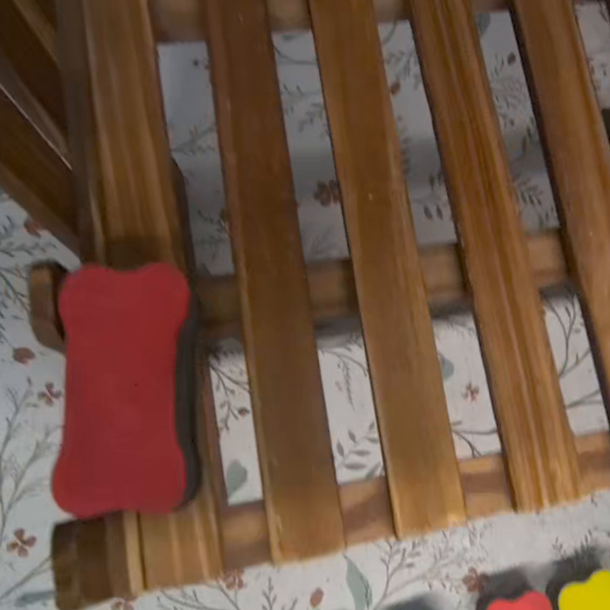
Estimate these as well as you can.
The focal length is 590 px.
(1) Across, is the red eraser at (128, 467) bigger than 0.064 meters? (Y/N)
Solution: N
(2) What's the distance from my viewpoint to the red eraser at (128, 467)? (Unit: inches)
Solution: 6.5 inches
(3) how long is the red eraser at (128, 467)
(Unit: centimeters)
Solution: 6.5 centimeters
